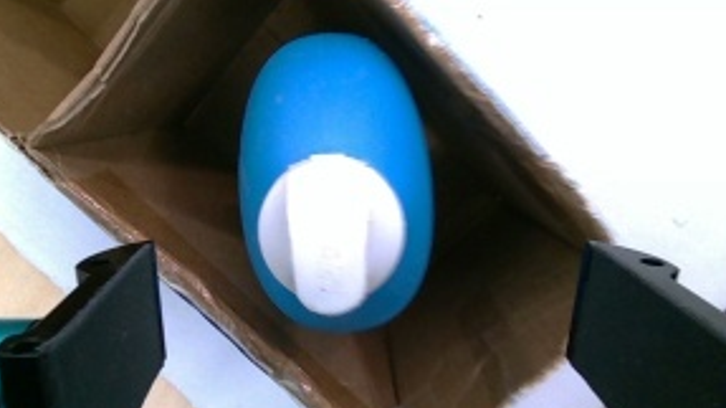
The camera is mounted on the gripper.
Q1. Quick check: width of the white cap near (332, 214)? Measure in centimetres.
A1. approximately 3.4 centimetres

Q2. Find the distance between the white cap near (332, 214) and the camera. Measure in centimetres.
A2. approximately 11.7 centimetres

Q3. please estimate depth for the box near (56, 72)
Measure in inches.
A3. approximately 8.2 inches

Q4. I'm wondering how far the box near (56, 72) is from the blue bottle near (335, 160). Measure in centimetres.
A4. approximately 14.4 centimetres

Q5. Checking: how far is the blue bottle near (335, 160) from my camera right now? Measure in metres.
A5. approximately 0.123 metres

